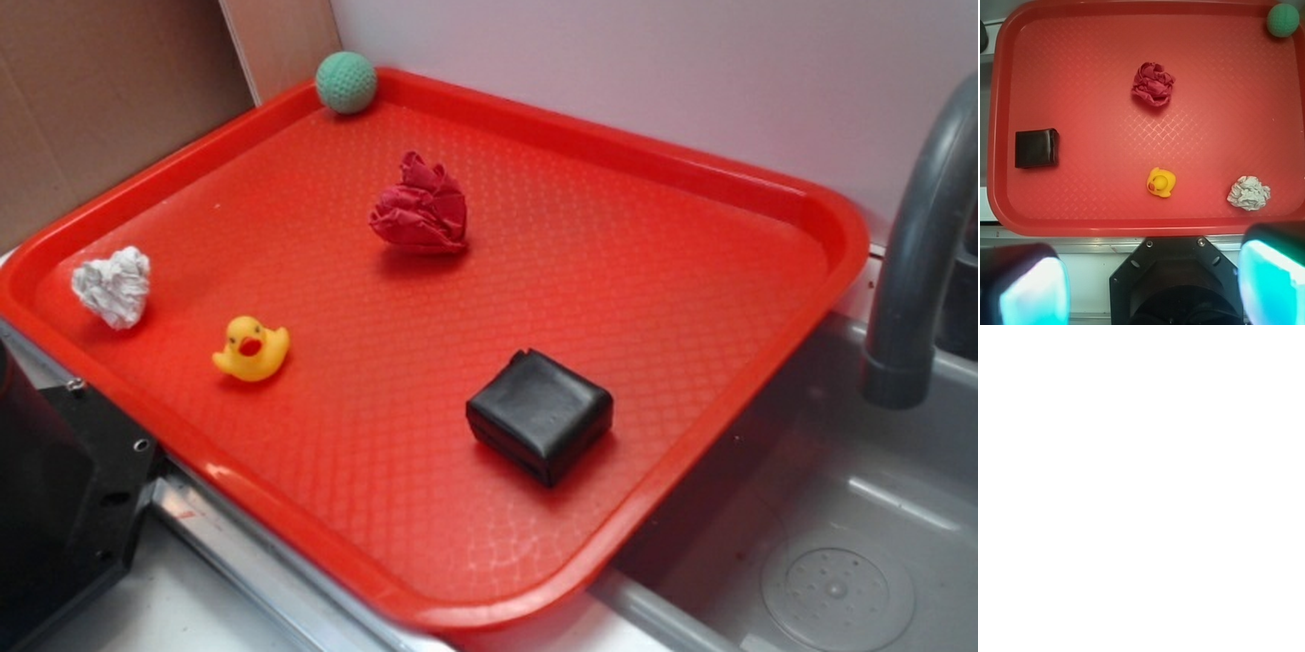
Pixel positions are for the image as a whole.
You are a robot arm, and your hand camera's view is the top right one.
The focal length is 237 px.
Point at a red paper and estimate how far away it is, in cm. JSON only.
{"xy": [1152, 84], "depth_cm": 27.9}
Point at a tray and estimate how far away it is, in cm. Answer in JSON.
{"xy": [1082, 213], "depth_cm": 28.6}
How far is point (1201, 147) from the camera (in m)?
0.29
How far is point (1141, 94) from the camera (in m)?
0.28
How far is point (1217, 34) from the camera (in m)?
0.30
